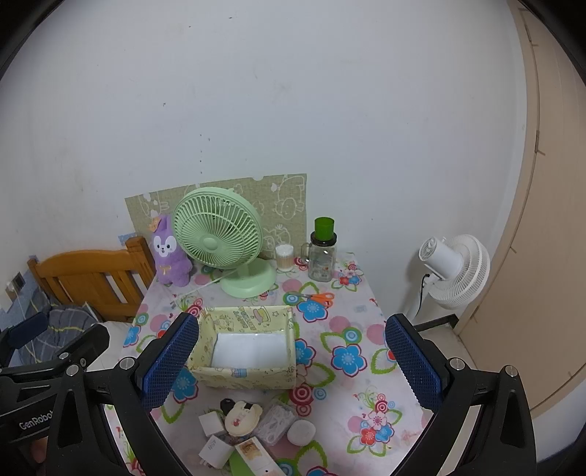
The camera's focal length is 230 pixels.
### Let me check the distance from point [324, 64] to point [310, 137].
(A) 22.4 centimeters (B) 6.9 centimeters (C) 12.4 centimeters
A

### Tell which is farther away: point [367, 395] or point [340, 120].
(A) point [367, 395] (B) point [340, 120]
B

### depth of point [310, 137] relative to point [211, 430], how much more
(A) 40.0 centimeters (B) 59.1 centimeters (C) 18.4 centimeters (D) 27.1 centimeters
D

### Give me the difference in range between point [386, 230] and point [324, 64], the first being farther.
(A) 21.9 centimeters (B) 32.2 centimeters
B

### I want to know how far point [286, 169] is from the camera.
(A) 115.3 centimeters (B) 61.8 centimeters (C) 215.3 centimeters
B

